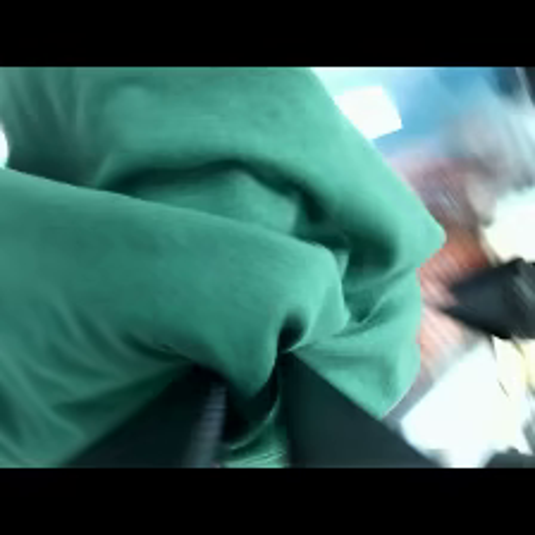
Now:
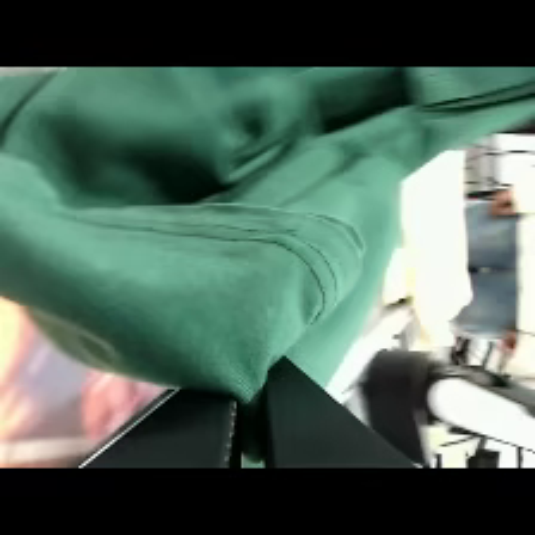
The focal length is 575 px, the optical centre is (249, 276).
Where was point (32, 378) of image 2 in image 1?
out of view
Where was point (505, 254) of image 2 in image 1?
out of view
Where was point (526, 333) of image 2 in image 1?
out of view
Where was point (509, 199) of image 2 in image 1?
out of view
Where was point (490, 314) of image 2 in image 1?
out of view
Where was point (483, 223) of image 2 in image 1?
out of view
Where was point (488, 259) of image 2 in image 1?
out of view
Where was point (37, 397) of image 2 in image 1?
out of view
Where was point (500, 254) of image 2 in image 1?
out of view
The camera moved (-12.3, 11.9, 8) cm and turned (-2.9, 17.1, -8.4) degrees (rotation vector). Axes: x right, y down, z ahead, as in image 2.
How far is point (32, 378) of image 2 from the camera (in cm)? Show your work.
In image 1: out of view, so can't triangulate
Depth by eye: about 35.1 cm
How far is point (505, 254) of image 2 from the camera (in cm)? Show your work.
In image 1: out of view, so can't triangulate
Depth by eye: about 130.0 cm
